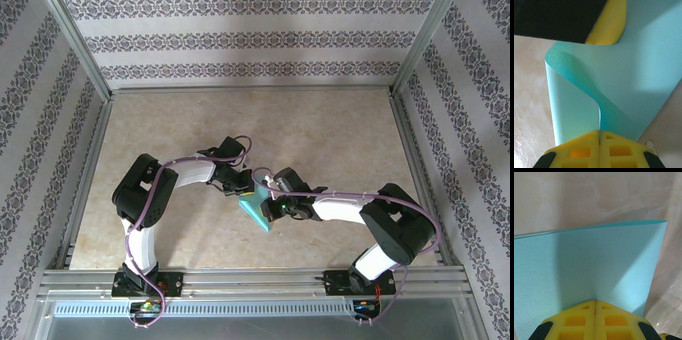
Prompt: I'm checking: the sheet at (589, 266) further than 100 mm from the camera? True or false?
Response: false

Prompt: Could you estimate how far the table at (589, 196) is from the camera? [mm] No need to be exact.
Response: It's 65 mm away.

Prompt: Please give distance of the table at (589, 196) from the sheet at (589, 266). [mm] No need to be exact.
Response: It comes to 37 mm.

Prompt: How much distance lies between the spot at pixel (647, 264) and the spot at pixel (663, 266), point to point? [mm] No need to be exact.
Response: It comes to 32 mm.

Prompt: how far away is the spot at pixel (613, 270) from the camera in this shot
[mm] No need to be exact.
Response: About 91 mm from the camera.

